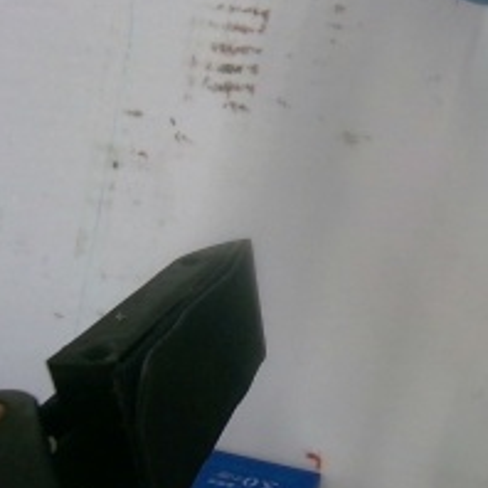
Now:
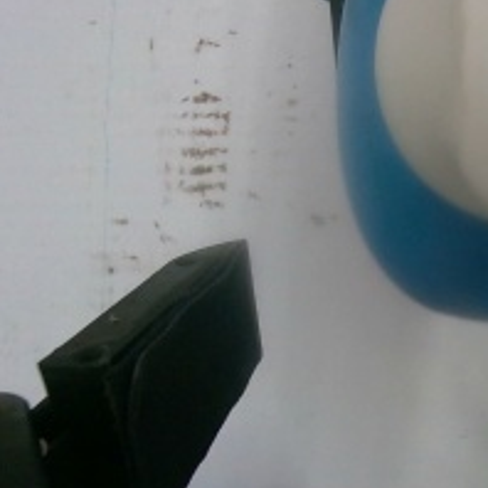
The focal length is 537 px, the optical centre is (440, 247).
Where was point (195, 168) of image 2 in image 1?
[224, 66]
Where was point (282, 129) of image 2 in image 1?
[324, 35]
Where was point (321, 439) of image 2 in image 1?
[321, 380]
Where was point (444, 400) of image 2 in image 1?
[462, 352]
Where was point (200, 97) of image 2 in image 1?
out of view
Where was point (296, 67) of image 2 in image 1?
out of view
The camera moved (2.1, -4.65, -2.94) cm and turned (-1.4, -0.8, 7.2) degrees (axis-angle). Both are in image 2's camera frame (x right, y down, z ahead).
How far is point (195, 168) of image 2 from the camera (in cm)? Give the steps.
Same point in image 1: (224, 66)
Lens distortion: small
Without the rotation = (224, 66) rotated by (1.4, 0.8, -7.2) degrees = (209, 81)
Disparity in y = 81 - 168 = -87 px
Pixels from centre = 81 - 247 = -166 px
Depth = (focal length × move down - pixels from centre × move ahead) / disparity = (537 × (-4.65) - (-166) × (-2.94)) / (-87) = (-2497.05 - 488.04) / (-87) = -2985.09 / (-87) = 34.3 cm
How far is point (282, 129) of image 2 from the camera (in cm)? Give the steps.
Same point in image 1: (324, 35)
Lens distortion: small
Without the rotation = (324, 35) rotated by (1.4, 0.8, -7.2) degrees = (304, 36)
Disparity in y = 36 - 129 = -93 px
Pixels from centre = 36 - 247 = -211 px
Depth = (focal length × move down - pixels from centre × move ahead) / disparity = (537 × (-4.65) - (-211) × (-2.94)) / (-93) = (-2497.05 - 620.34) / (-93) = -3117.39 / (-93) = 33.5 cm
